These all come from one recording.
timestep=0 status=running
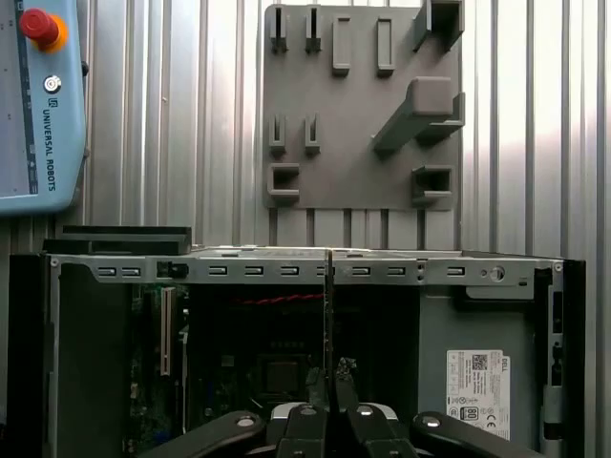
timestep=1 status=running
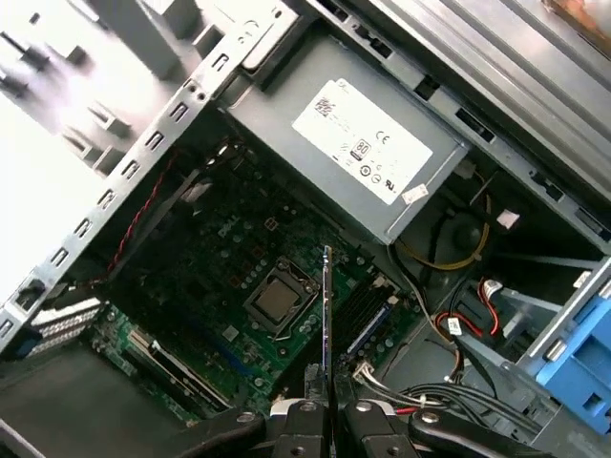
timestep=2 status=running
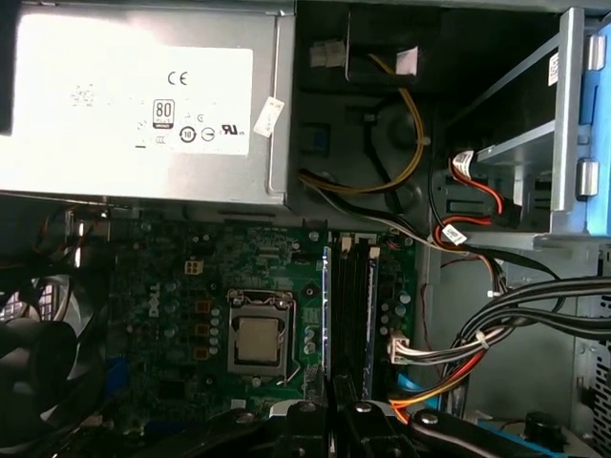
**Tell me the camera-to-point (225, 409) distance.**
Approximately 29.5 centimeters.

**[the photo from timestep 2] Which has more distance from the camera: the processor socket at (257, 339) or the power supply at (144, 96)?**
The processor socket.

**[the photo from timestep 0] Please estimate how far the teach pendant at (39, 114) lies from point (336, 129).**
Approximately 29.2 centimeters.

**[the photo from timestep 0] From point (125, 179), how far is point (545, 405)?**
Approximately 41.7 centimeters.

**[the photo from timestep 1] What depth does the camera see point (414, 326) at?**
Approximately 38.1 centimeters.

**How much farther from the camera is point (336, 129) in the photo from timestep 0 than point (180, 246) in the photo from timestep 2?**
10.3 centimeters.

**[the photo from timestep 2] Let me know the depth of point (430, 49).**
Approximately 15.2 centimeters.

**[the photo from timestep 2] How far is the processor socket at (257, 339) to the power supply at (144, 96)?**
Approximately 19.4 centimeters.

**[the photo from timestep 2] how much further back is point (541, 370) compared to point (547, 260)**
Approximately 7.5 centimeters.

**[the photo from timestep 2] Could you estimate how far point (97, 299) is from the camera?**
Approximately 23.8 centimeters.

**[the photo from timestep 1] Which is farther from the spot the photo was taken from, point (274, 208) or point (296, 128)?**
Point (274, 208).

